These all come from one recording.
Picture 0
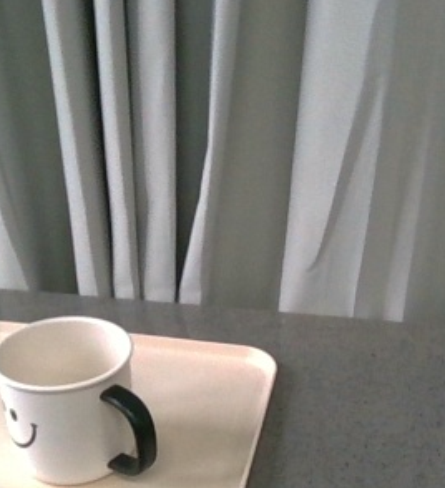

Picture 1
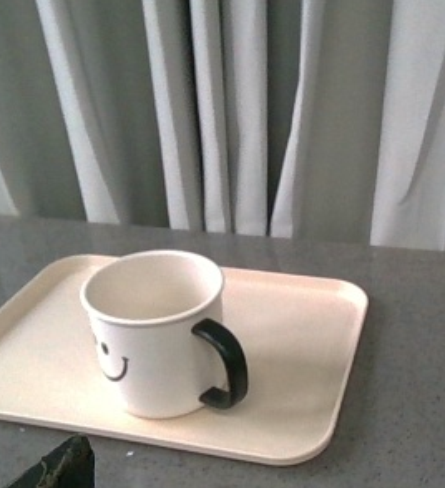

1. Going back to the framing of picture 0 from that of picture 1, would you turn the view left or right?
right
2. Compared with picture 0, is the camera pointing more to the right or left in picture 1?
left
